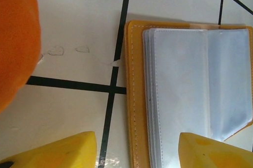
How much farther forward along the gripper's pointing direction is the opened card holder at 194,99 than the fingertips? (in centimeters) Roughly 4.7 centimeters.
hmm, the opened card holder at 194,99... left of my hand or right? Looks like right.
